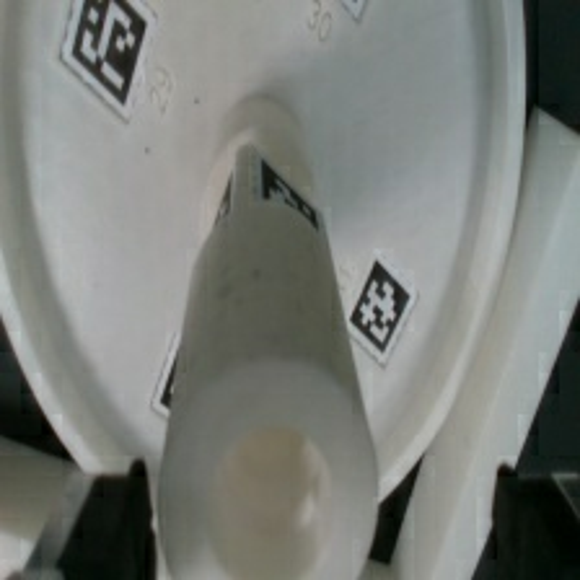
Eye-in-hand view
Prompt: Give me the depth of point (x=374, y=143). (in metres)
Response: The depth is 0.167 m.

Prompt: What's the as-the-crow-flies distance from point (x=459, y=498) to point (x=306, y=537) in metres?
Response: Around 0.124 m.

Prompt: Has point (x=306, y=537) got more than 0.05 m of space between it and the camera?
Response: Yes.

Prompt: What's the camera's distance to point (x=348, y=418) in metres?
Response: 0.078 m.

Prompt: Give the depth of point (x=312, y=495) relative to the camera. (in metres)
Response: 0.091 m, roughly.

